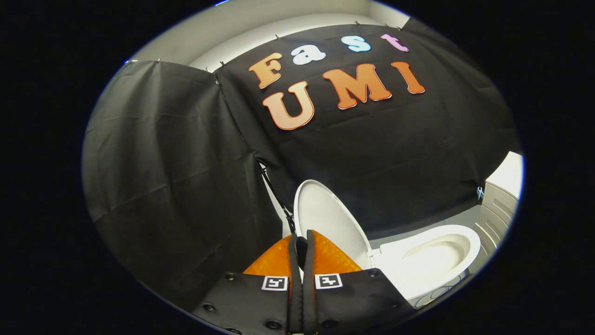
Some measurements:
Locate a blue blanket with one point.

no blue blanket in this image

